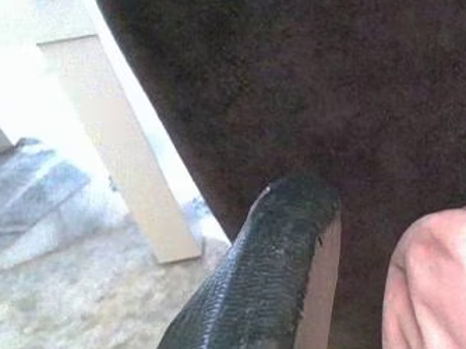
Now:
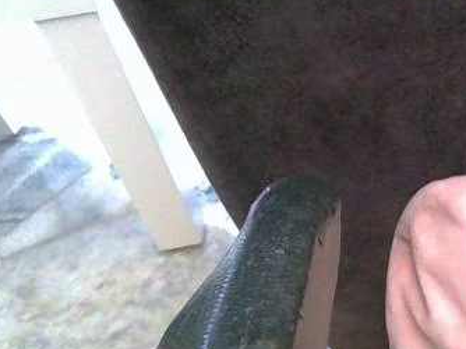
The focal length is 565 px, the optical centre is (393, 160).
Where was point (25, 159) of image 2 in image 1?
[25, 171]
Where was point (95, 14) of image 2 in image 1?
[96, 37]
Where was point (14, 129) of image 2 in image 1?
[13, 140]
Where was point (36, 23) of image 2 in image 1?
[38, 45]
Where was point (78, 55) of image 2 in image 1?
[79, 76]
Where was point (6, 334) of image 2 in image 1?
[8, 347]
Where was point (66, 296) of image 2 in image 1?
[67, 309]
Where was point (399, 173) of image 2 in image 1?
[394, 203]
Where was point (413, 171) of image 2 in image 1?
[409, 201]
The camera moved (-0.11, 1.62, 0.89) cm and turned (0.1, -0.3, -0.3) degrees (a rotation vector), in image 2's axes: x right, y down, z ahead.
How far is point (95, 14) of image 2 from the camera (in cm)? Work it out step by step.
Match in image 1: (96, 37)
Lens distortion: small
Without the rotation = (96, 37) rotated by (-0.1, 0.3, 0.3) degrees = (101, 37)
Disparity in y = 37 - 14 = 23 px
Pixels from centre = 37 - 160 = -123 px
Depth = (focal length * move down - pixels from centre * move ahead) / disparity = (565 * 1.62 - (-123) * 0.89) / 23 = (915.3 - (-109.47)) / 23 = 1024.77 / 23 = 44.6 cm
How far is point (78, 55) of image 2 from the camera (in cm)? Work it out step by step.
Match in image 1: (79, 76)
Lens distortion: small
Without the rotation = (79, 76) rotated by (-0.1, 0.3, 0.3) degrees = (83, 76)
Disparity in y = 76 - 55 = 21 px
Pixels from centre = 76 - 160 = -84 px
Depth = (focal length * move down - pixels from centre * move ahead) / disparity = (565 * 1.62 - (-84) * 0.89) / 21 = (915.3 - (-74.76)) / 21 = 990.06 / 21 = 47.1 cm
